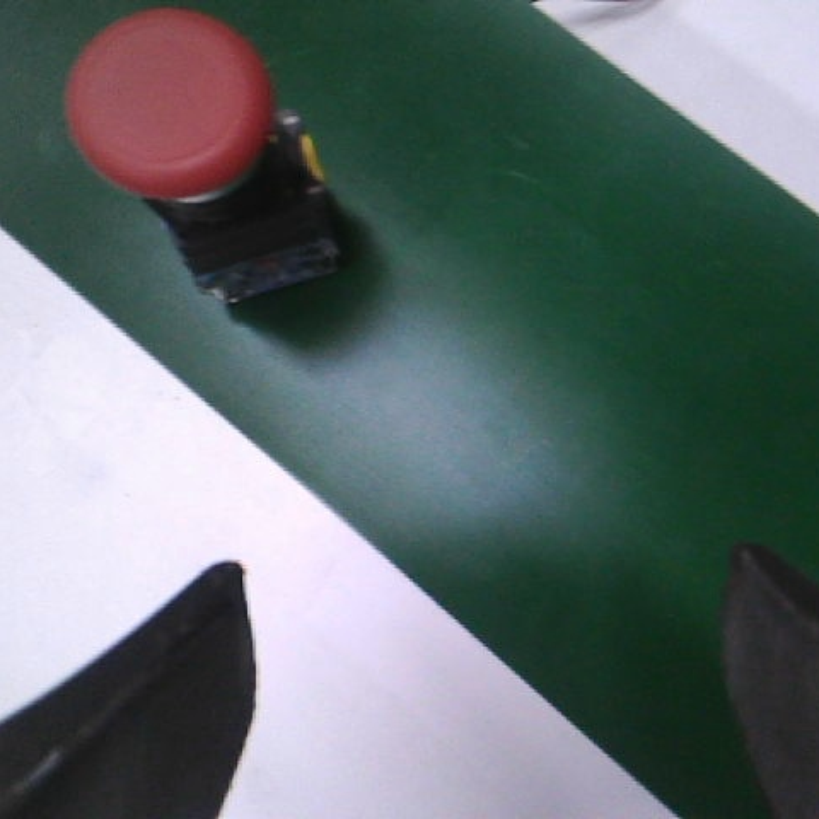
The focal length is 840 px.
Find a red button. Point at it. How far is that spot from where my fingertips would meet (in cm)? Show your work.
Where the fingertips would meet: at (504, 620), depth ≈ 11.7 cm
Red button: at (171, 103), depth ≈ 14.8 cm
Ahead = object depth − fingertip depth = 14.8 − 11.7 = 3.1 cm
Right of the fingertips ≈ -5.8 cm
Down from the fingertips ≈ -8.2 cm
Total distance = √(ahead² + right² + down²) = √(3.1² + (-5.8)² + (-8.2)²) = 10.5 cm
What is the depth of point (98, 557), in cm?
27.8
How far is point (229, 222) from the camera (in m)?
0.19
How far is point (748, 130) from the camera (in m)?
0.31
